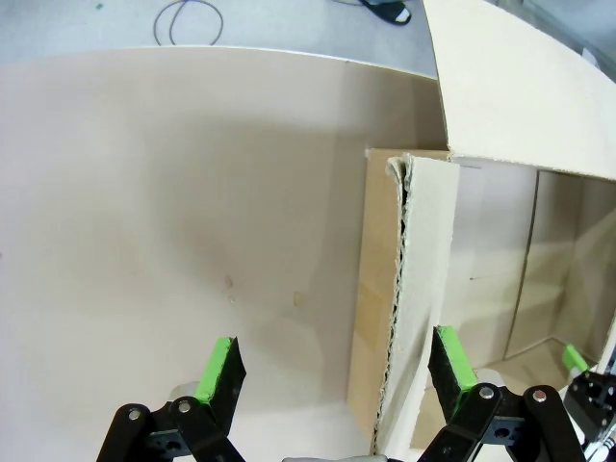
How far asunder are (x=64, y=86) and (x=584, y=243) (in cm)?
59.7

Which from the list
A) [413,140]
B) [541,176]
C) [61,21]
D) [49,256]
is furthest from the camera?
[61,21]

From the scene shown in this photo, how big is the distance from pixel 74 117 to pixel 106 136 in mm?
30

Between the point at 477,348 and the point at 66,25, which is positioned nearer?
the point at 477,348

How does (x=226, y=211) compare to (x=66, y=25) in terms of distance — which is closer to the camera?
(x=226, y=211)

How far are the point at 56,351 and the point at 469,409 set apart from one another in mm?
298

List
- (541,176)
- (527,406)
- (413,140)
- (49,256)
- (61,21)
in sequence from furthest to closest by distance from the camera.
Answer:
(61,21) > (541,176) > (413,140) > (49,256) > (527,406)

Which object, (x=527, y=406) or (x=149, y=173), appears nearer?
(x=527, y=406)

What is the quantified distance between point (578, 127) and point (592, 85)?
84mm

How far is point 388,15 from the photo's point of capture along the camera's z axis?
1139 millimetres

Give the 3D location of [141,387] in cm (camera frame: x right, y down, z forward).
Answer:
(-14.3, 13.0, 25.8)

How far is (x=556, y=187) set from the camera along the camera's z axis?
1.155 ft

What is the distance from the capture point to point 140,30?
92.1cm

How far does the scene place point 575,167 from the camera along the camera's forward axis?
0.728 feet

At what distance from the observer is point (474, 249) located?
0.325 m

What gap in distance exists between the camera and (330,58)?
9.52 inches

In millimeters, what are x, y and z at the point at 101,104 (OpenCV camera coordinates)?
(-143, -91, 201)

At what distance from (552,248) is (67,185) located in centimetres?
51.6

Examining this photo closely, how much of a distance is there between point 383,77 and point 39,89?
266mm

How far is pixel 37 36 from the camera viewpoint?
788 millimetres

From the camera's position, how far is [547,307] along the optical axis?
0.397 metres

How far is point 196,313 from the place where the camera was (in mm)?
258

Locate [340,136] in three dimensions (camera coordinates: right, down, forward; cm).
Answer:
(2.5, -7.7, 25.9)
